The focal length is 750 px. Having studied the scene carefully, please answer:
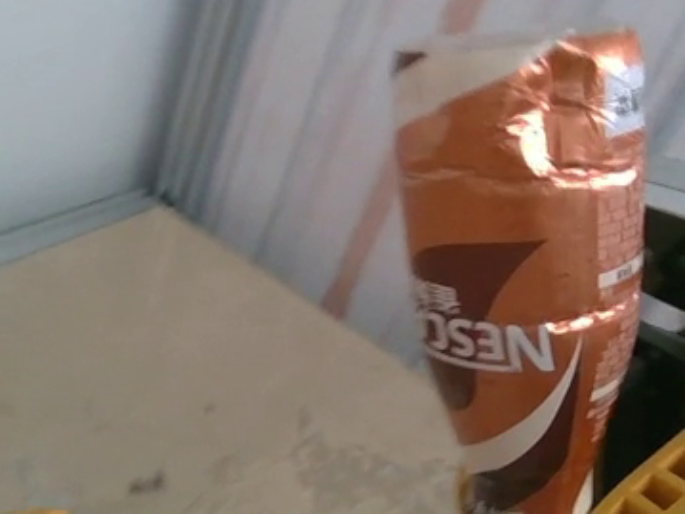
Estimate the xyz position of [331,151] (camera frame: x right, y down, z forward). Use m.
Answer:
(-0.013, -0.120, 0.856)

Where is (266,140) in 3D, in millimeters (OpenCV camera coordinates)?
(-90, -139, 892)

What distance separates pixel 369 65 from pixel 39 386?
45.7 centimetres

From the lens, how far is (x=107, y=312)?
71.6cm

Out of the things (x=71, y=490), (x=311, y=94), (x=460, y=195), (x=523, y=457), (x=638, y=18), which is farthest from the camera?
(x=311, y=94)

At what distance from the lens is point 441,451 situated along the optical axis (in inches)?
28.16

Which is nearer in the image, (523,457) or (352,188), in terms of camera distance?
(523,457)

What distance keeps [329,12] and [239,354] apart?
0.38 meters

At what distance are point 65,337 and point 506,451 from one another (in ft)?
1.85

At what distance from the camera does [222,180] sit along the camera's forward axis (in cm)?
94.0

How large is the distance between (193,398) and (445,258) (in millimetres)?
529

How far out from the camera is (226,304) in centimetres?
79.1

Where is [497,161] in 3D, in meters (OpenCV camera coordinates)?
(0.033, -0.020, 0.157)

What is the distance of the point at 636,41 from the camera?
0.16 metres

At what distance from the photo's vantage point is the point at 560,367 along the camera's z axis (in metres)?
0.17

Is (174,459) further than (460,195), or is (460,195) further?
(174,459)

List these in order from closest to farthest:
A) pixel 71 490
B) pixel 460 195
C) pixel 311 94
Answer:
1. pixel 460 195
2. pixel 71 490
3. pixel 311 94

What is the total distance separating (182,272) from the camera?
81.1 cm

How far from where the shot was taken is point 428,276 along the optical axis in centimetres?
17.8

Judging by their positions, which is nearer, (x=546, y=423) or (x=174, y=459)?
(x=546, y=423)

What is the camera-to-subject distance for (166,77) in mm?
926

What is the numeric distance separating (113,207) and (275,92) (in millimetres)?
230

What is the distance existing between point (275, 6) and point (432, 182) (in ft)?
2.37
